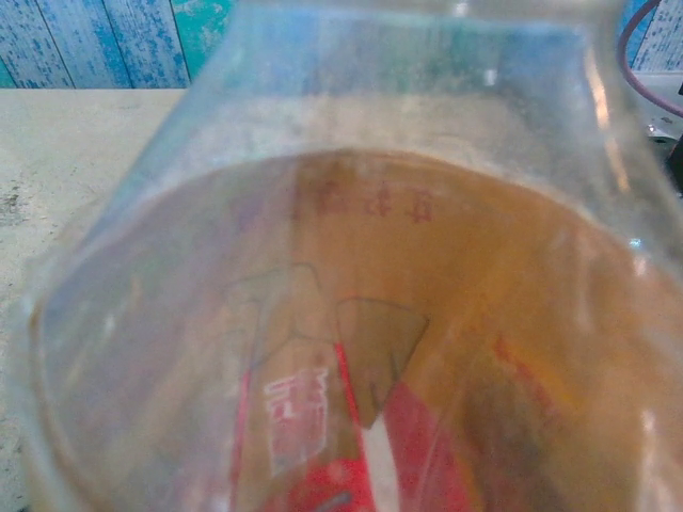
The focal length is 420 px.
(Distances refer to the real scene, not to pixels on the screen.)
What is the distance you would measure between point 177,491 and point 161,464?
0.01 meters

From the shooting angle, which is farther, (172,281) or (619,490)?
(172,281)

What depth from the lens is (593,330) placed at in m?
0.21

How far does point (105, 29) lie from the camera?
0.51 meters

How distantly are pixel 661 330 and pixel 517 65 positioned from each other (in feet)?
0.95

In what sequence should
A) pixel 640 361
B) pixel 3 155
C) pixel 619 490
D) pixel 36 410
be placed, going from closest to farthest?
pixel 619 490 < pixel 36 410 < pixel 640 361 < pixel 3 155

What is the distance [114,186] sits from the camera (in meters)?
0.32

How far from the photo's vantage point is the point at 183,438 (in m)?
0.17

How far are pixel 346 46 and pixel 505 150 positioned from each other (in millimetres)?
169

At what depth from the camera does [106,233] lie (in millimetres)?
256

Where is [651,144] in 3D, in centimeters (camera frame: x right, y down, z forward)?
(26.9, -9.8, 35.9)

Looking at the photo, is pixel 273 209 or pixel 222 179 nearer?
pixel 273 209

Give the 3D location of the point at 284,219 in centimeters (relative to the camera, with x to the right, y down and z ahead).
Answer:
(-3.6, -2.3, 25.3)

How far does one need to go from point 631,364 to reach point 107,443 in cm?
24.1

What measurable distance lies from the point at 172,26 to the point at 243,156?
31.1 cm

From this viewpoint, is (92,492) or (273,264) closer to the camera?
(92,492)

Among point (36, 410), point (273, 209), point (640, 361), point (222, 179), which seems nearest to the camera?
point (36, 410)

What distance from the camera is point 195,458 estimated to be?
16.3 centimetres

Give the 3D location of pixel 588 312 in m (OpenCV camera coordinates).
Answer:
(0.132, 0.030, 0.222)

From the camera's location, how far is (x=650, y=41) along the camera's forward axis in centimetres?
50.0

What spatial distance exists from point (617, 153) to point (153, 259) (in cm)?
37.6

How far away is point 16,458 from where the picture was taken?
0.17 meters

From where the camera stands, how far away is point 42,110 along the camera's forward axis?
443mm
